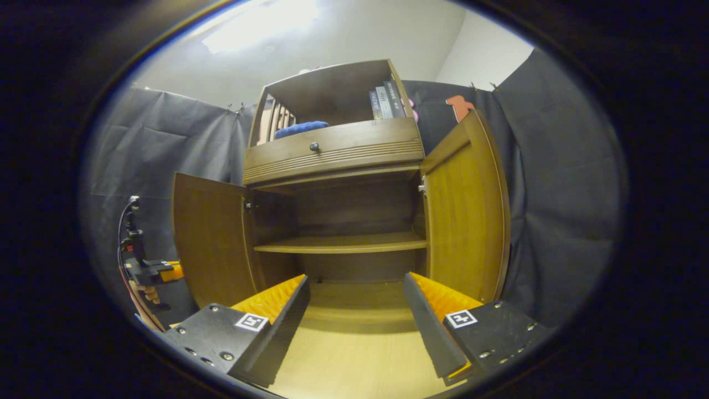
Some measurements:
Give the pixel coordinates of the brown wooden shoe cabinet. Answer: (332, 152)
